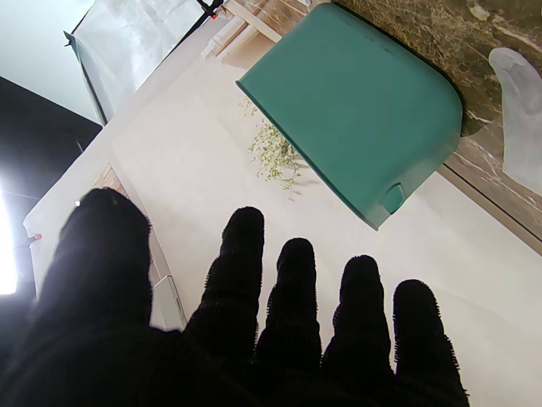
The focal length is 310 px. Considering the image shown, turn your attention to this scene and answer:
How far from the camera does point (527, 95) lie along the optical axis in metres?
0.211

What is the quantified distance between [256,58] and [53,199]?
104.9cm

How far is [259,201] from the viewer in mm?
766

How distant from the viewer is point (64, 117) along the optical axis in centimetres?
311.2

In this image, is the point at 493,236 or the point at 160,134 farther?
the point at 160,134

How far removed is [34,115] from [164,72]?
2.498 meters

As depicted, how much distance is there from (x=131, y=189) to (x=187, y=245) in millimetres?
354

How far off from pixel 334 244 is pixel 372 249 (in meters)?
0.078

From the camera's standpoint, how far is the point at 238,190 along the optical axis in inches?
31.83

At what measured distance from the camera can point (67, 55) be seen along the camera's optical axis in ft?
8.724

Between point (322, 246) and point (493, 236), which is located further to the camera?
point (322, 246)

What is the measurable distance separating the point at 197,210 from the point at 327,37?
619mm

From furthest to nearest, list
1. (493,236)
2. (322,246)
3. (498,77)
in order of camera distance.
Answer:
(322,246), (493,236), (498,77)

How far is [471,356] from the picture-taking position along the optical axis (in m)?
0.472

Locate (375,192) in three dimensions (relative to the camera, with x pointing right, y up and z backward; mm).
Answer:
(103, 11, -305)

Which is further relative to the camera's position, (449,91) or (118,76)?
(118,76)

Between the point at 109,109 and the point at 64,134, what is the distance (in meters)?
1.211

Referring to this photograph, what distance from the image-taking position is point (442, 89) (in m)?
0.284

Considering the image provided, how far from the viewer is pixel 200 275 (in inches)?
31.46

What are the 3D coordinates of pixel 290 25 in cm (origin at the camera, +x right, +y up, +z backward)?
(3.8, 34.9, -61.2)

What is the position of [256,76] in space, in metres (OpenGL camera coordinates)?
(-0.017, 0.153, -0.375)

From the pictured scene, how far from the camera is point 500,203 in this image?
0.438 m

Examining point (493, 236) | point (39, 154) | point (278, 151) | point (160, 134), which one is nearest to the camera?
point (493, 236)
